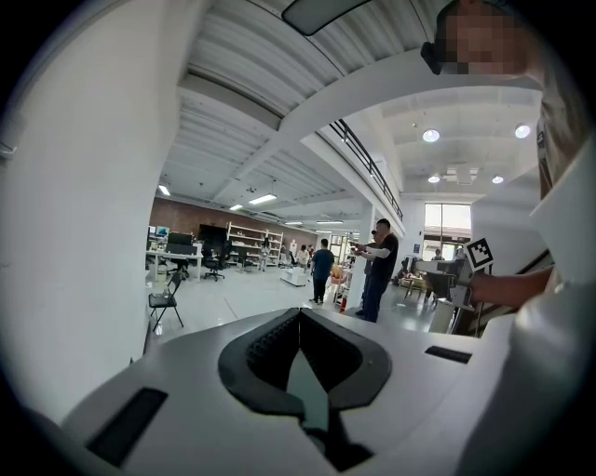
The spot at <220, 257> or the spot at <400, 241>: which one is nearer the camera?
spot at <220, 257>
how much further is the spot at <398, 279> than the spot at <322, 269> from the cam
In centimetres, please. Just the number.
226
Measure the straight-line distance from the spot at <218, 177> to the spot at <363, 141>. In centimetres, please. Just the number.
447
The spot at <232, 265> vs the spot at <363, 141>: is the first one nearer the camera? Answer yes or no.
No.
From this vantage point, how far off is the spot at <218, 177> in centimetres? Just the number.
309
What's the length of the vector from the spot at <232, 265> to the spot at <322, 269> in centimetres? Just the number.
464
